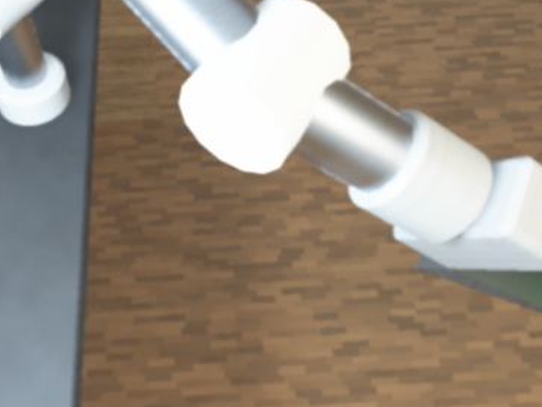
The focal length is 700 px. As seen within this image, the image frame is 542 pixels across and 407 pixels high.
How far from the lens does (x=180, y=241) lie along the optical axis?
145.2cm

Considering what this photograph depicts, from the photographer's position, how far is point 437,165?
32.6 centimetres

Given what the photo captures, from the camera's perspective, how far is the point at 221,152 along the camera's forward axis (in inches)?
12.45

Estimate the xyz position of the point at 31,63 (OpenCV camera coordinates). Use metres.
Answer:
(-0.210, -0.124, 0.599)

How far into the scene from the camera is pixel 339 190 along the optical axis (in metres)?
1.543

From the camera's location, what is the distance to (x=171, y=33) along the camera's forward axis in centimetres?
30.4

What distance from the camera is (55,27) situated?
28.14 inches

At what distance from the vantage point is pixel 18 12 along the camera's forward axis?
54.7 centimetres

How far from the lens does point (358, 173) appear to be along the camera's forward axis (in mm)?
324

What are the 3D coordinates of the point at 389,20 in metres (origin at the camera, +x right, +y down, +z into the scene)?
(0.301, -0.469, 1.852)

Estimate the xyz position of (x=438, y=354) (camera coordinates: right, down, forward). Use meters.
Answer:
(0.310, 0.282, 1.342)

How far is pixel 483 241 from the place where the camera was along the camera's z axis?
0.346 m
